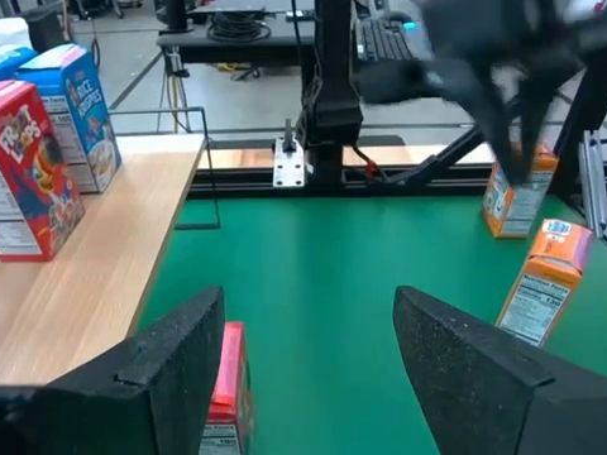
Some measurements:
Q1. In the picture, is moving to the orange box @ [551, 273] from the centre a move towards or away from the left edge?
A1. away from

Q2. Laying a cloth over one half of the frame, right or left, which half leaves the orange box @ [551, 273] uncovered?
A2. left

